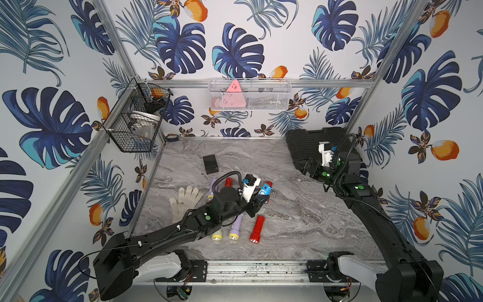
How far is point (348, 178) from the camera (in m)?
0.594
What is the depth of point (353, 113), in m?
1.111
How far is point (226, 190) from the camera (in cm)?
57.3
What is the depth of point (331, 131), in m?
1.196
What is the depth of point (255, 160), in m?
1.136
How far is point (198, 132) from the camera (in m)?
1.267
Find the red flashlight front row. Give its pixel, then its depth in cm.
(255, 237), 81.3 cm
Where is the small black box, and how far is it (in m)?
(210, 161), 1.074 m
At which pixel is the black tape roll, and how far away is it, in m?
(170, 137), 1.247 m
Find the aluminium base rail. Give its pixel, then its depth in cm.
(234, 273), 77.2 cm
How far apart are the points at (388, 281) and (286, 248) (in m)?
0.440
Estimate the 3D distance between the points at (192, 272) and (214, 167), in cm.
50.4
